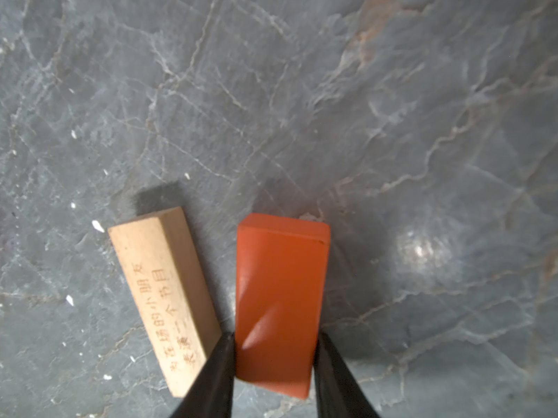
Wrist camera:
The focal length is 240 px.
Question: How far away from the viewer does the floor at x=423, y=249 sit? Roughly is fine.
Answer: 0.08 metres

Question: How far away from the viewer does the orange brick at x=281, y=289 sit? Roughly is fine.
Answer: 0.08 metres

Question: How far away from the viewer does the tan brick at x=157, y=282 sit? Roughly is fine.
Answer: 0.09 metres

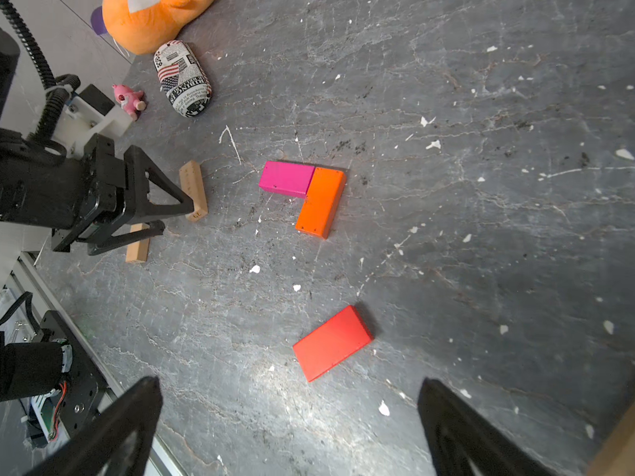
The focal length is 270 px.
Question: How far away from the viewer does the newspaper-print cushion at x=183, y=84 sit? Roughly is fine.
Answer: 0.36 metres

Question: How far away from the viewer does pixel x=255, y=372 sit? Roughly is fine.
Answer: 0.24 metres

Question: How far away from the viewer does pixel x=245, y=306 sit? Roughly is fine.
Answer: 0.27 metres

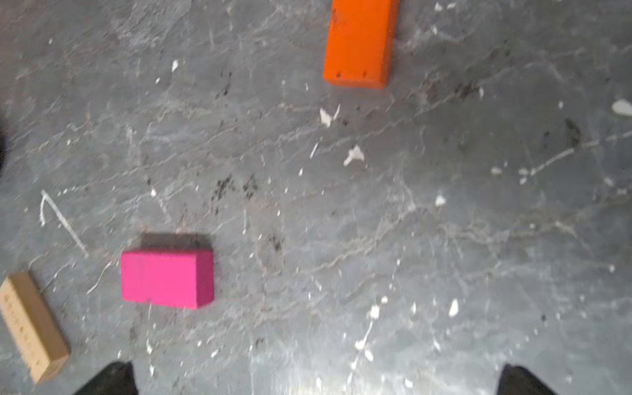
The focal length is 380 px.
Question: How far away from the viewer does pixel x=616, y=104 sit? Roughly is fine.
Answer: 0.14 metres

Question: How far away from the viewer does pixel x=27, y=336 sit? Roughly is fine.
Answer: 0.28 metres

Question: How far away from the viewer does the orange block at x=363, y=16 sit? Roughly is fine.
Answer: 0.17 metres

